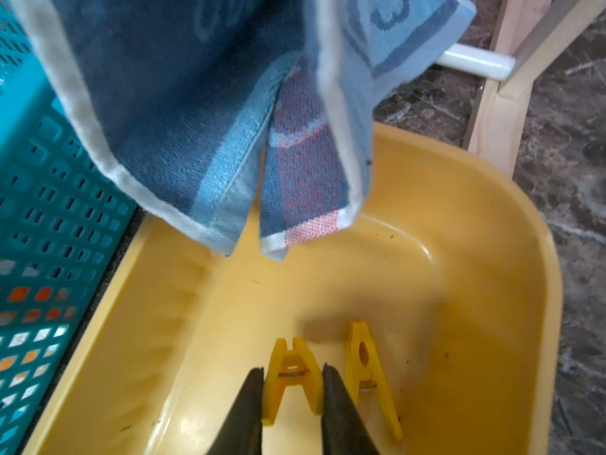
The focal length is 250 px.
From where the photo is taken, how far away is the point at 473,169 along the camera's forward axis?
0.366 ft

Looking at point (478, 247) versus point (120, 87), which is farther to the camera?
point (478, 247)

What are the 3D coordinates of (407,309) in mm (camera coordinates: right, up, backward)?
(61, -45, -151)

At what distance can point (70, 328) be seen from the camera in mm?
142

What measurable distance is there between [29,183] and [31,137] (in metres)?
0.019

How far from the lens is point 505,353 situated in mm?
103

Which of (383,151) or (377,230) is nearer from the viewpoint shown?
(383,151)

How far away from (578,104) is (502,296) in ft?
0.565

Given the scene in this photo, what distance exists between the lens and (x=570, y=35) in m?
0.143

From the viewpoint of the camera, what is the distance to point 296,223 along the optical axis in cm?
10.5

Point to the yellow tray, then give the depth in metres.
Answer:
(481,276), 0.127 metres

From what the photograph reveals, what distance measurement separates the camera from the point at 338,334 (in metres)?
0.148

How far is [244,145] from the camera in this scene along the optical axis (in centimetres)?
10.7

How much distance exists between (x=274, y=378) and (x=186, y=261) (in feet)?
0.250

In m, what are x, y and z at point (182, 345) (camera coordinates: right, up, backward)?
(-0.073, -0.066, -0.148)

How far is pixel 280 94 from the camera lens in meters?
0.114

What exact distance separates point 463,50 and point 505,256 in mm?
140

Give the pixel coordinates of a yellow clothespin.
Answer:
[292, 373]

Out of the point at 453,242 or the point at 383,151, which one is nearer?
the point at 383,151
